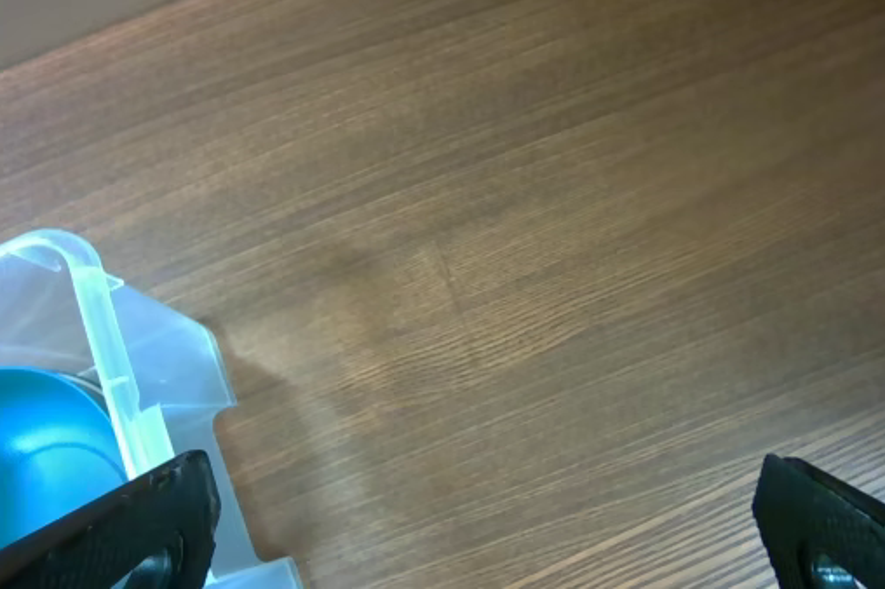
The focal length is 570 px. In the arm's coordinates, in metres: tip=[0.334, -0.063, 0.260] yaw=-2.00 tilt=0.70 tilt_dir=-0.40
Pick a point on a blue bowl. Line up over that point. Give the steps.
Blue bowl: pixel (35, 457)
Going straight down, the gripper lands at: (513, 444)
Gap right in the picture ≈ -0.302 m
Gap up in the picture ≈ -0.012 m
Picture right, in the arm's axes = (cos(yaw), sin(yaw)) = (cos(-2.00), sin(-2.00)) = (-0.416, -0.909)
Picture up, in the arm's axes = (-sin(yaw), cos(yaw)) = (0.909, -0.416)
Move = gap right × picture right + gap up × picture up = -0.302 × (-0.416, -0.909) + (-0.012) × (0.909, -0.416) = (0.115, 0.280) m
Goal = tip + move = (0.334, -0.063) + (0.115, 0.280) = (0.449, 0.217) m
Distance to move = √(0.115² + 0.280²) = 0.303 m
Already lined up (within 0.02 m)? 0.303 ≥ 0.02, so no
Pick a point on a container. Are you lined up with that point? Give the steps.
Container: pixel (46, 312)
Going straight down, the gripper lands at: (513, 444)
Gap right in the picture ≈ -0.258 m
Gap up in the picture ≈ 0.068 m
Picture right, in the arm's axes = (cos(yaw), sin(yaw)) = (cos(-2.00), sin(-2.00)) = (-0.416, -0.909)
Picture up, in the arm's axes = (-sin(yaw), cos(yaw)) = (0.909, -0.416)
Move = gap right × picture right + gap up × picture up = -0.258 × (-0.416, -0.909) + 0.068 × (0.909, -0.416) = (0.169, 0.206) m
Goal = tip + move = (0.334, -0.063) + (0.169, 0.206) = (0.503, 0.143) m
Distance to move = √(0.169² + 0.206²) = 0.266 m
Lined up (within 0.02 m)? 0.266 ≥ 0.02, so no
